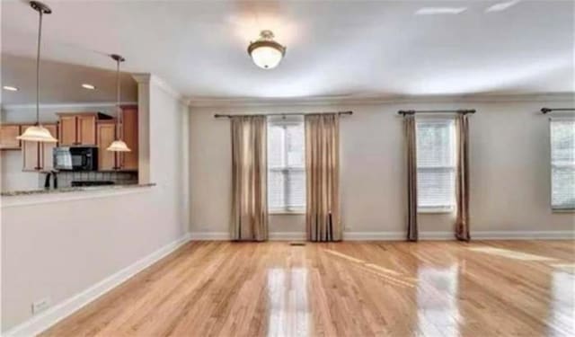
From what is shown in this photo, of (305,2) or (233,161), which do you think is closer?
(305,2)

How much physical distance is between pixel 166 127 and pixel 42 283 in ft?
10.4

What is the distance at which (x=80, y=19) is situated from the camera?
3.07 meters

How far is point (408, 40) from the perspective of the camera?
143 inches

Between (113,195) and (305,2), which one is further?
(113,195)

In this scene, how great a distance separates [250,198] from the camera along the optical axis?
21.1 feet

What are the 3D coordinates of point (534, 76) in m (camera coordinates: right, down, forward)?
(3.61, -1.34, 5.11)

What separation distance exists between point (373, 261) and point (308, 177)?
207 centimetres

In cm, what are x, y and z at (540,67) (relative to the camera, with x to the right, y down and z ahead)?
(338, -134, 466)

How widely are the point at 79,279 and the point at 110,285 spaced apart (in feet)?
1.83

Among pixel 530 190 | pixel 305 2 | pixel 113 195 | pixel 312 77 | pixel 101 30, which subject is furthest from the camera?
pixel 530 190

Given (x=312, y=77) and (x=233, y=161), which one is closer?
(x=312, y=77)

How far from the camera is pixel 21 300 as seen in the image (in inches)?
102

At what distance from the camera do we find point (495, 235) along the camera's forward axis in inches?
251

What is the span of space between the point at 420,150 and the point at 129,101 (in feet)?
17.8

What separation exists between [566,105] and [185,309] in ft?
23.8

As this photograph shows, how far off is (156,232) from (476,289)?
13.7 feet

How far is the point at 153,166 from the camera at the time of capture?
16.2 ft

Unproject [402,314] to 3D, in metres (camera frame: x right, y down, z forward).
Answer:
(1.01, 1.28, 3.07)

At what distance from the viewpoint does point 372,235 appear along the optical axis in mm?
6445

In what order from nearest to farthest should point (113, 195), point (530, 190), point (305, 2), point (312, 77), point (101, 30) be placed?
point (305, 2) → point (101, 30) → point (113, 195) → point (312, 77) → point (530, 190)

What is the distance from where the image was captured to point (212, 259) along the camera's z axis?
5.12 meters

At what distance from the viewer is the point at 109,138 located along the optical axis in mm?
5969
